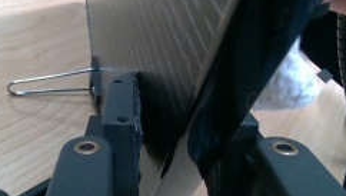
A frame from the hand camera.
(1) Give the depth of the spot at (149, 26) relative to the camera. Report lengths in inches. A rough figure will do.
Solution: Approximately 4in.
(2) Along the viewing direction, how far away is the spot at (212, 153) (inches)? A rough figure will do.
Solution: The spot at (212, 153) sits about 3in away.
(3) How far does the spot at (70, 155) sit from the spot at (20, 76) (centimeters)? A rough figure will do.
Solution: My estimate is 21cm.
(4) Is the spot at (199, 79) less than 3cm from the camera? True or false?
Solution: False.
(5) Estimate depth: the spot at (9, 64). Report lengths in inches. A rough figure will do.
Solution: Estimated at 10in.
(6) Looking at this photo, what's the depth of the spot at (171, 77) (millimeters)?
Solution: Roughly 81mm.
